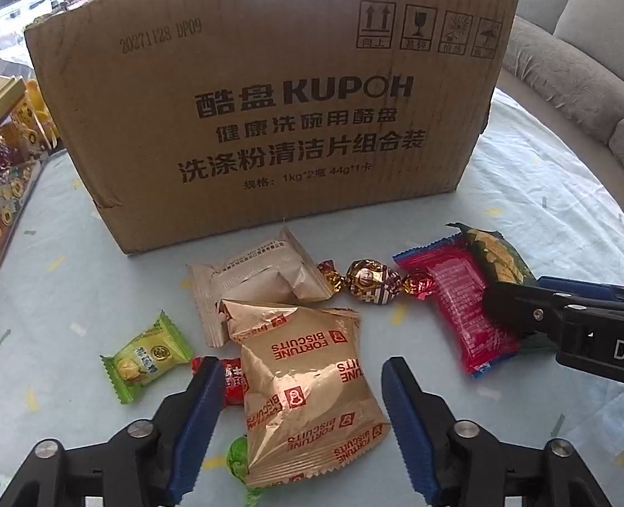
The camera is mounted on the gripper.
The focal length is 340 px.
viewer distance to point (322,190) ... 20 cm
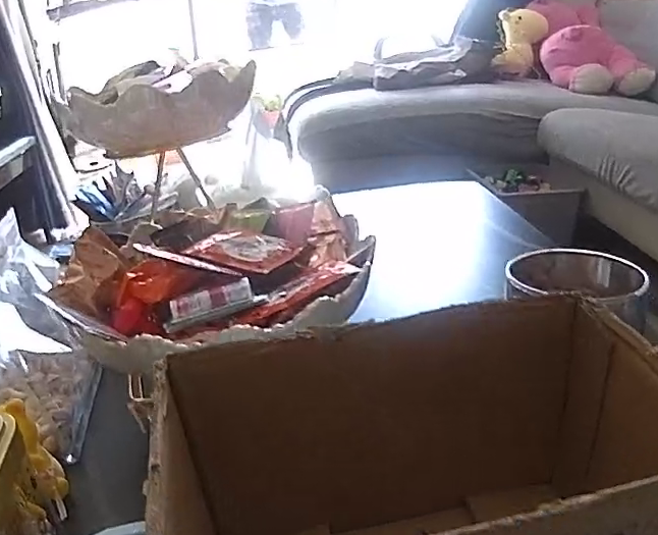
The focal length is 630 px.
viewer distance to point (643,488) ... 19 cm
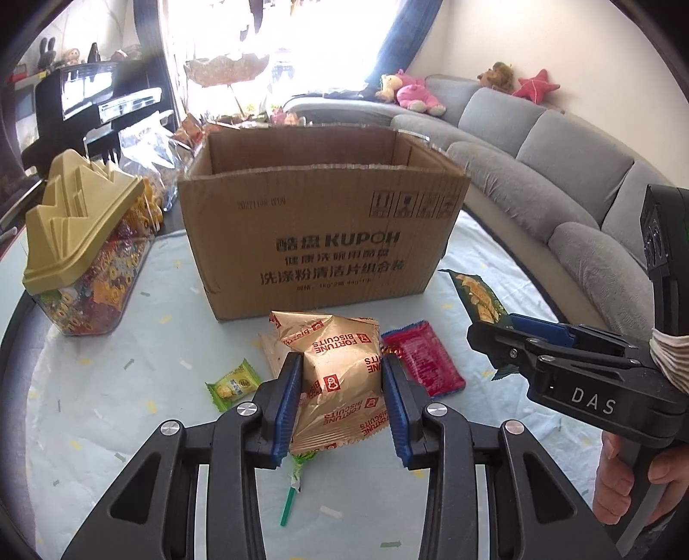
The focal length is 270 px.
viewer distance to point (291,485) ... 14 cm
